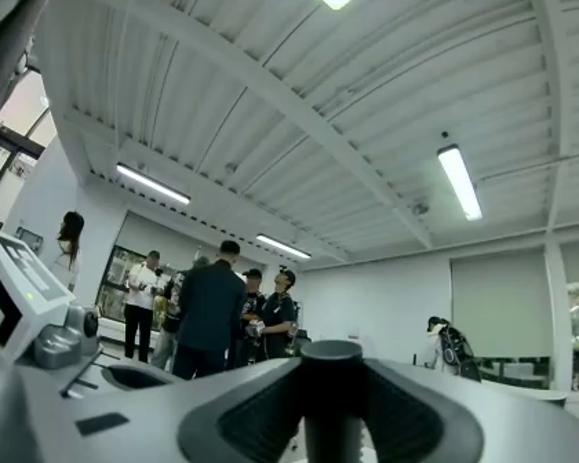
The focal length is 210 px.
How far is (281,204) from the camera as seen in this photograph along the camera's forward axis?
3313mm

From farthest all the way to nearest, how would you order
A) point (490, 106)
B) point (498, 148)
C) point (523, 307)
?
point (523, 307) > point (498, 148) > point (490, 106)

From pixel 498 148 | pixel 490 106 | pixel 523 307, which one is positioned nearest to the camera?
pixel 490 106

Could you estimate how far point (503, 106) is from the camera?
39.61 inches

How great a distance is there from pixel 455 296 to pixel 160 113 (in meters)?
4.728

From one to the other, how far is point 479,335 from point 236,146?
417.4 cm

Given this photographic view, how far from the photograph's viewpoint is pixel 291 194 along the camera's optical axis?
9.919 ft

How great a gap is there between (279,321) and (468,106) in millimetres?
2666

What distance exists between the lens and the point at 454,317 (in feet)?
7.934

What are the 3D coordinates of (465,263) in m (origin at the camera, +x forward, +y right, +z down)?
(2.609, 2.837, 0.481)

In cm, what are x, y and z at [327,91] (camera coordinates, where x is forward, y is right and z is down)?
(155.4, 26.6, -116.0)

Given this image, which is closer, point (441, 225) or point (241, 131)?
point (241, 131)

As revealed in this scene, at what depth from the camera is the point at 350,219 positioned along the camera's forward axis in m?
3.233

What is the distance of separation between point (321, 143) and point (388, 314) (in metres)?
3.136

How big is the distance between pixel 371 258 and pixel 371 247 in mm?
226

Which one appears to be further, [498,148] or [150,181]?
[150,181]

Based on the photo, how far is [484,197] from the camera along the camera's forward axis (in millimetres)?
1879

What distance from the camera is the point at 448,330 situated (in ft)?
5.119

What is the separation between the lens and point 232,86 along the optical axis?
170.6 cm

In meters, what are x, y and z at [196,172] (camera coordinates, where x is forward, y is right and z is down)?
(2.994, -1.359, -0.852)

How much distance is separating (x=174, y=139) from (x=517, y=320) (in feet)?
17.023

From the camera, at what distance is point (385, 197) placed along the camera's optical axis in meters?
2.221

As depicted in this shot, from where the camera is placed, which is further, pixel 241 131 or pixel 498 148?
pixel 241 131
